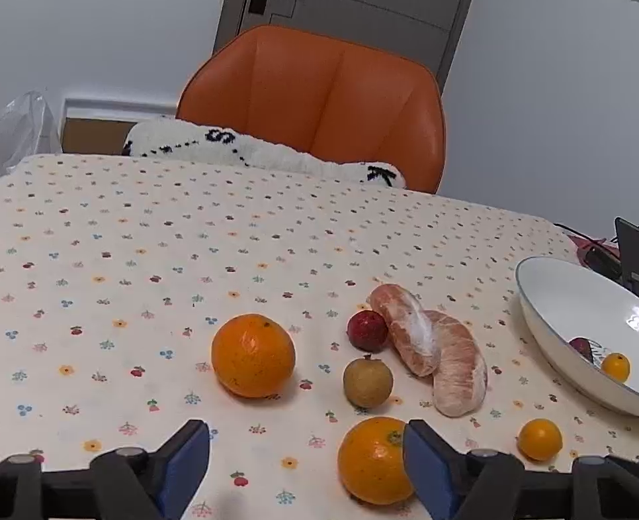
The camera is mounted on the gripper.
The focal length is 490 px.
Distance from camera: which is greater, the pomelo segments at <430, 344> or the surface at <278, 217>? the surface at <278, 217>
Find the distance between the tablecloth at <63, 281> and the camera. approx. 28.1 centimeters
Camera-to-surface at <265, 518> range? approx. 17.9 centimeters
